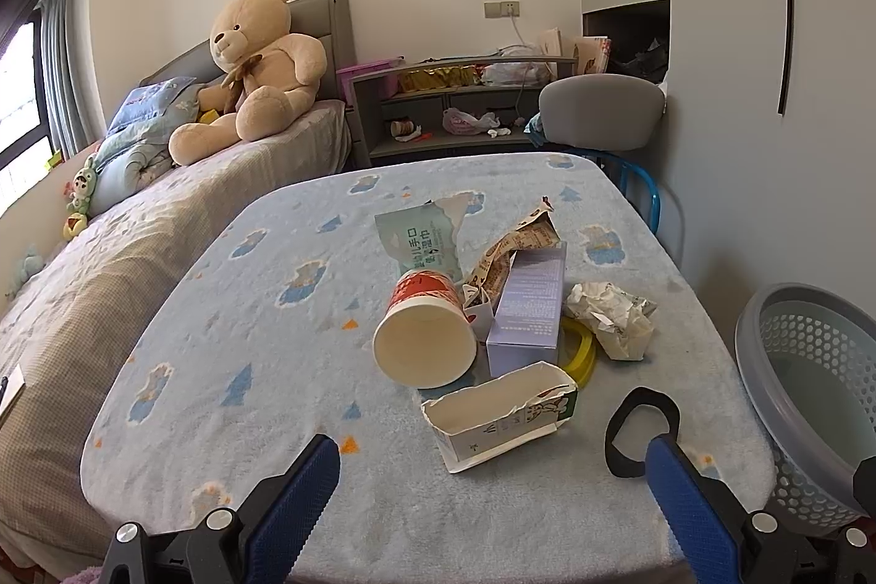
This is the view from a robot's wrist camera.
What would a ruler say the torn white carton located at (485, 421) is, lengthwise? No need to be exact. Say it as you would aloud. eight centimetres
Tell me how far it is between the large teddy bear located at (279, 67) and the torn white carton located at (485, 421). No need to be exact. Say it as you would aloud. one hundred seventy-one centimetres
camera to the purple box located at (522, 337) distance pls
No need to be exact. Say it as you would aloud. twenty-four centimetres
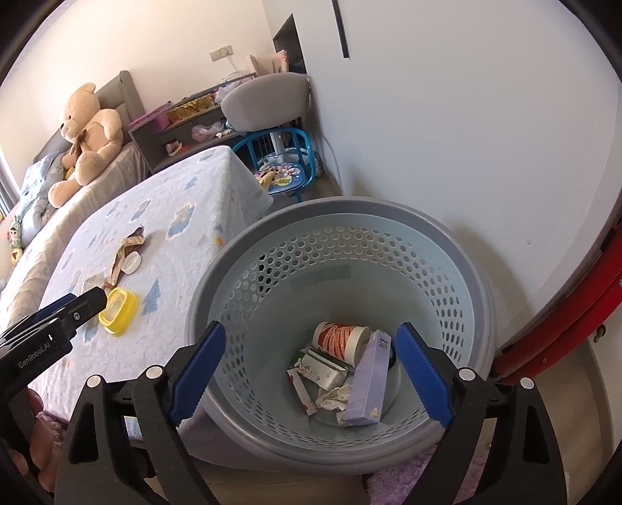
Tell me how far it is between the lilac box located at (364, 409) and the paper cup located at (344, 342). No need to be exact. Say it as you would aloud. eleven centimetres
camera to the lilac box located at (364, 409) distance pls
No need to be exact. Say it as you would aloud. twenty-six centimetres
